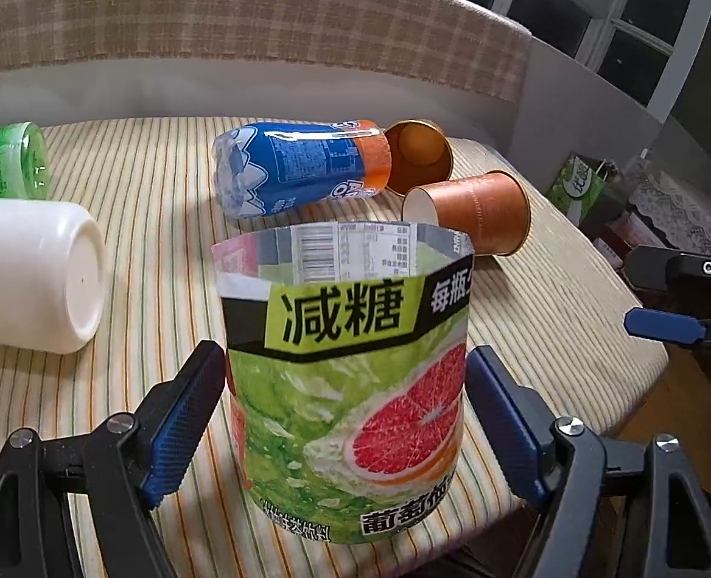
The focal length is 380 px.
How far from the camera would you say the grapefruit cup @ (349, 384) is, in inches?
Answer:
Somewhere near 3.1 inches.
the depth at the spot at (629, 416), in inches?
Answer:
Depth: 9.2 inches.
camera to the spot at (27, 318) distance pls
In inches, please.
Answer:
About 4.3 inches from the camera.
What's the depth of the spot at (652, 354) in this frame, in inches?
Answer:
It's about 11.1 inches away.
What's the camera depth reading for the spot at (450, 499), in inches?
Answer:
Depth: 6.3 inches.
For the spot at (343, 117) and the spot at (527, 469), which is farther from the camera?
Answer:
The spot at (343, 117) is farther.
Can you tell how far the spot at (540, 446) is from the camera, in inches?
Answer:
Estimated at 2.9 inches.
